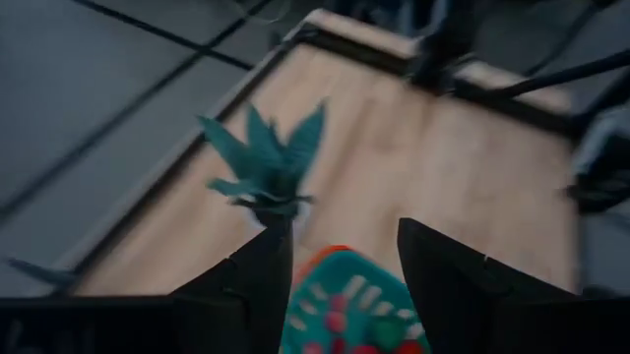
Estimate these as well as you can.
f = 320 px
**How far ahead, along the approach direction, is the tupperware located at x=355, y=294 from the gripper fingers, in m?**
0.292 meters

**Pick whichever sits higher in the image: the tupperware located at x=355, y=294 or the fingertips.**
the fingertips

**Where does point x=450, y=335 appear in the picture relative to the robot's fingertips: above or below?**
below

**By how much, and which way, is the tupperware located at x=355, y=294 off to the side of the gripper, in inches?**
right: 1.8 inches

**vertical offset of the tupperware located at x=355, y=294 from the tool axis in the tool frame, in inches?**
down: 10.5 inches

